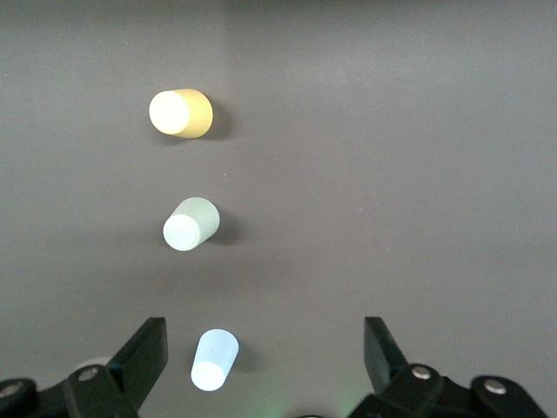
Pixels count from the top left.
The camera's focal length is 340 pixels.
1. Where in the image do you see the yellow cup, and how far from the camera (in cm)?
x=181, y=114, 45.1 cm
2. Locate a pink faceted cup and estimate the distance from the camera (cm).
not found
3. Which is closer to the camera if you compare the point at x=406, y=300 and the point at x=466, y=20?
the point at x=466, y=20
